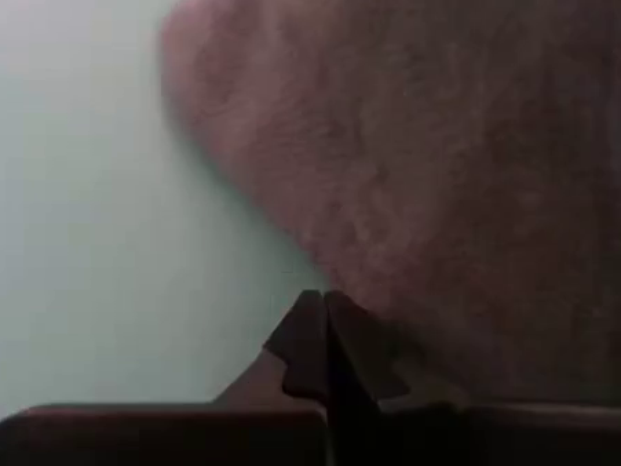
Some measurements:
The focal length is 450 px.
**Nearer to camera: the point at [77, 414], or the point at [344, 308]? Answer in JSON.**
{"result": "point at [77, 414]"}

**Nearer to camera: the point at [289, 392], or the point at [112, 343]? Answer in JSON.**
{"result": "point at [289, 392]"}

**Nearer to camera: the point at [271, 412], or the point at [271, 345]? Answer in JSON.**
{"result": "point at [271, 412]"}

**How far from the camera would you say the point at [168, 321] is? In metres, please. Answer in JSON.**
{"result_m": 0.130}

